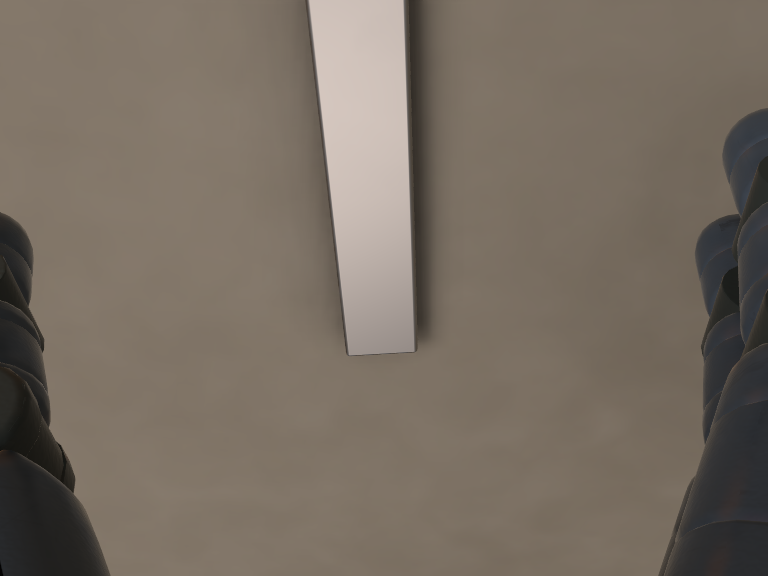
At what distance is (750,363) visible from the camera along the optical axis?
0.070m

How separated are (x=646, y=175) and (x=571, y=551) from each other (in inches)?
11.76

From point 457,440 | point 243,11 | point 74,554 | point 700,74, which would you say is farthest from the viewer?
point 457,440

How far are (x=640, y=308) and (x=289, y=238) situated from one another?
0.576ft

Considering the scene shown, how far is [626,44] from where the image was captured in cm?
26.7

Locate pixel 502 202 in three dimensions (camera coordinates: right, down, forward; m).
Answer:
(0.052, -0.037, 0.309)

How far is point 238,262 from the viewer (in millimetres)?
325

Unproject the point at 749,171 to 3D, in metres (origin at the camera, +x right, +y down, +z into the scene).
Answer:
(0.051, -0.016, 0.099)

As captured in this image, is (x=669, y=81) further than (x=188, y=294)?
No

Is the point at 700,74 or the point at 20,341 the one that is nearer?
the point at 20,341

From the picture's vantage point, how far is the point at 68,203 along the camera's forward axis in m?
0.302

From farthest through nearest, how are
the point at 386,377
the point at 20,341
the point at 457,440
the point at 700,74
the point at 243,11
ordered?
1. the point at 457,440
2. the point at 386,377
3. the point at 700,74
4. the point at 243,11
5. the point at 20,341

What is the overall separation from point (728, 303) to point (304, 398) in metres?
0.302

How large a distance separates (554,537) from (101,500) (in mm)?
295

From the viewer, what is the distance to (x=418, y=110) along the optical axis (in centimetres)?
28.1

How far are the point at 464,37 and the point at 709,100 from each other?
103 mm

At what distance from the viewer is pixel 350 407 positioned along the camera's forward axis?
39.0 cm

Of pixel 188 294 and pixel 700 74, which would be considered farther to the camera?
pixel 188 294

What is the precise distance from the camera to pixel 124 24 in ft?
0.840

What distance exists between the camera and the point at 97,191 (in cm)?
29.9

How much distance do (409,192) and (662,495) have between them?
29.1 centimetres

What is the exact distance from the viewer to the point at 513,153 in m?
0.294

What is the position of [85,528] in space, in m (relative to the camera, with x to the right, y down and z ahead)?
(-0.031, 0.025, 0.073)
